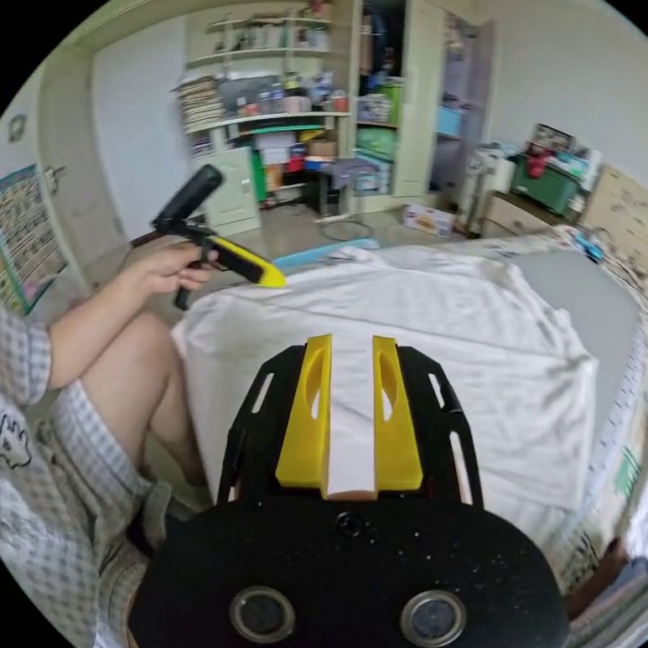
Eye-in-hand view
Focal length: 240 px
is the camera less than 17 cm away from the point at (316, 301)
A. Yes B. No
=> B. No
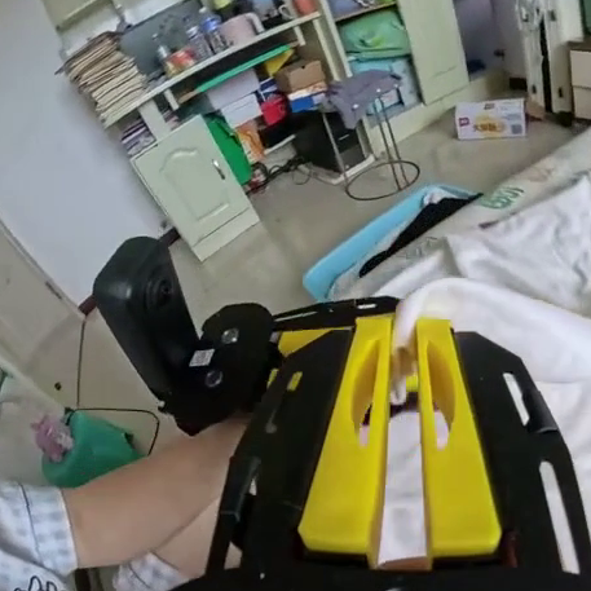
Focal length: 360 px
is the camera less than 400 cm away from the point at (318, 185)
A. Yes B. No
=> A. Yes
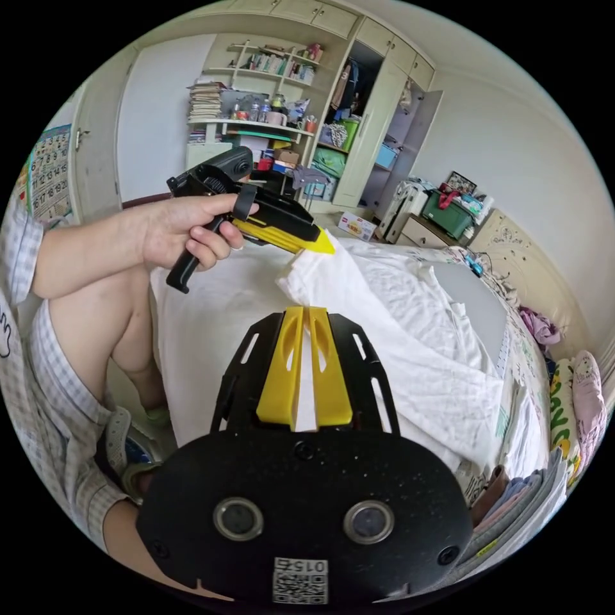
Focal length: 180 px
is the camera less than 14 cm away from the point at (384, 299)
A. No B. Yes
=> A. No
